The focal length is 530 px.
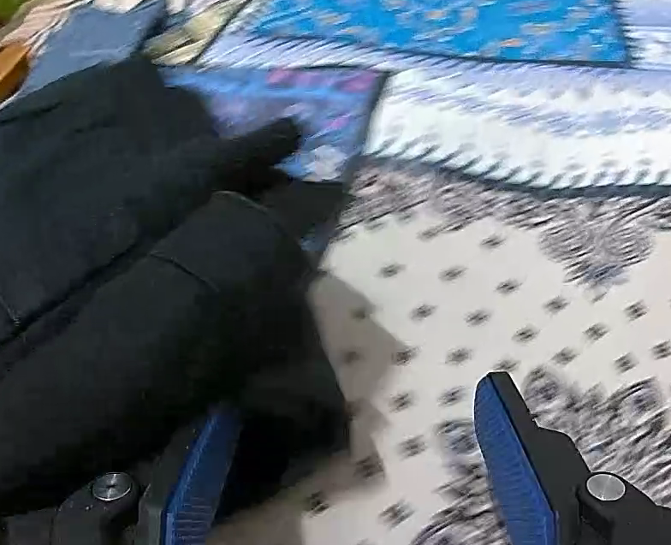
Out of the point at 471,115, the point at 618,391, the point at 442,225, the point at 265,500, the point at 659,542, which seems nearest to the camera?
the point at 659,542

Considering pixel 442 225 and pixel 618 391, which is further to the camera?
pixel 442 225

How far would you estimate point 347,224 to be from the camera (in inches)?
8.83

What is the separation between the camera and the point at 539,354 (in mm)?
180

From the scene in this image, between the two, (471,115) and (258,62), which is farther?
(258,62)

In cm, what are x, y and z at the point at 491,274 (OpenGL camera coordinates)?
(6.2, -0.1, -20.5)

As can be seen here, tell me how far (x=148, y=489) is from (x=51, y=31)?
1.023 meters

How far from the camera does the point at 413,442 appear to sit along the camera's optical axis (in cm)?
15.9

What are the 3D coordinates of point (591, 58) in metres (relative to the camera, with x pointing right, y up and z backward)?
(0.154, 0.129, -0.274)

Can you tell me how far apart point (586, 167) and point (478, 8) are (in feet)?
0.561

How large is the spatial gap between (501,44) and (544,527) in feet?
1.005

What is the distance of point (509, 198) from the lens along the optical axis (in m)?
0.227

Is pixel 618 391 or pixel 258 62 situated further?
pixel 258 62

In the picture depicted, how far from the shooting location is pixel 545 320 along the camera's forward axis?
7.43 inches

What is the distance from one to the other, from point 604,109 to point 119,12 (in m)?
0.502

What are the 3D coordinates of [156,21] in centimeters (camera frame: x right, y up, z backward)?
(-17.6, 24.1, -45.0)

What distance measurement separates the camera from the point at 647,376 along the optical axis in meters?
0.165

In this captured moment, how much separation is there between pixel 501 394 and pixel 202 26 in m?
0.339

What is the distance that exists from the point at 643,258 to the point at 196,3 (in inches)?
19.83

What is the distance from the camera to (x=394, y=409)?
168 millimetres

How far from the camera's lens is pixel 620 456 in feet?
0.492

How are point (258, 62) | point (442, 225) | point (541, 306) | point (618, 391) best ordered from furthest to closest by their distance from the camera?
point (258, 62)
point (442, 225)
point (541, 306)
point (618, 391)

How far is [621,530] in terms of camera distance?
6.4cm
